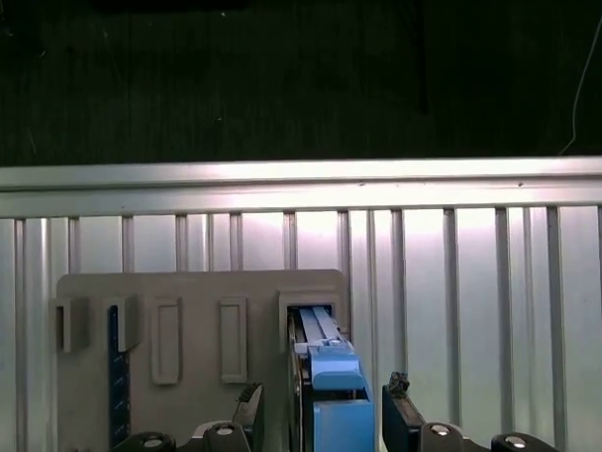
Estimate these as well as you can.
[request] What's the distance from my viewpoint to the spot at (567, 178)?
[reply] 29.7 centimetres
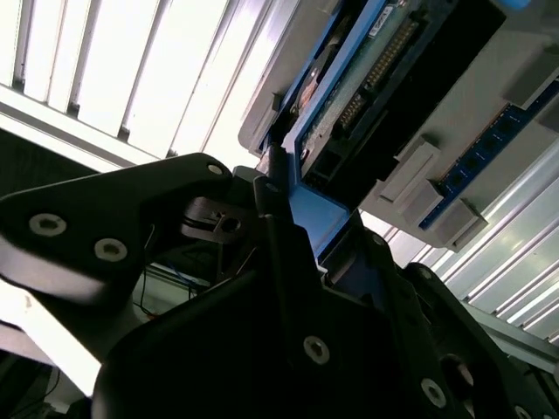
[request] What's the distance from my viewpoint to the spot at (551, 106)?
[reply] 23.7 centimetres
